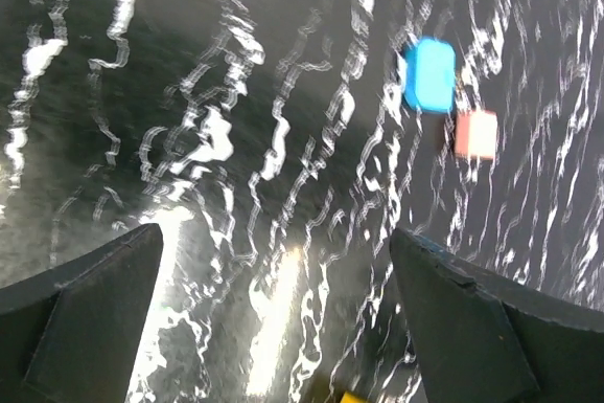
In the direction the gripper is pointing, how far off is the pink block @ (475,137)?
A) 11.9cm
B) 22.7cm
B)
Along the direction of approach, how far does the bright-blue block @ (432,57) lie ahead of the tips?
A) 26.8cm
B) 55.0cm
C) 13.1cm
A)
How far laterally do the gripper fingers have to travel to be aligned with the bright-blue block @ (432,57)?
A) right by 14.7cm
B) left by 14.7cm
A)
